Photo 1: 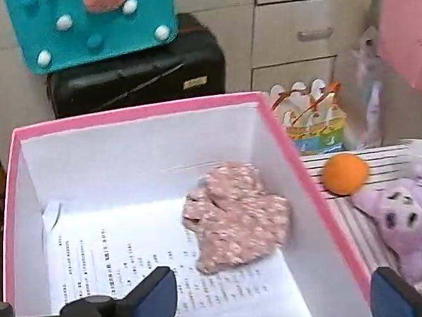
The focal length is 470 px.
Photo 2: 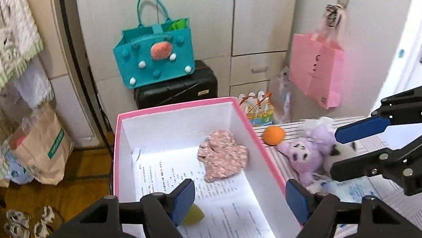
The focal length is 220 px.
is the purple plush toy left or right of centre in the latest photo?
right
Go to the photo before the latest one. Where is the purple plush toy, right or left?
right
